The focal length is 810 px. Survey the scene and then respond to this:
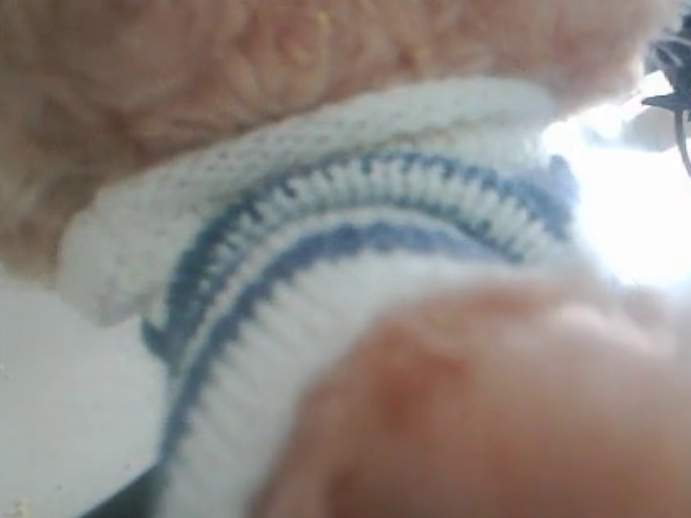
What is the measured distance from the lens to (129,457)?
0.930 ft

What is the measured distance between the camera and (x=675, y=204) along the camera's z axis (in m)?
1.225

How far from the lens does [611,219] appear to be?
2.944ft

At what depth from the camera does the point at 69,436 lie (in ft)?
0.889

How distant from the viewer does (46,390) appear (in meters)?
0.274

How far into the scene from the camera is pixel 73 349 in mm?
289

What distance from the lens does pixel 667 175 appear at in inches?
50.81

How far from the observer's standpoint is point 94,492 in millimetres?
268

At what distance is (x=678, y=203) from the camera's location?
1236 mm
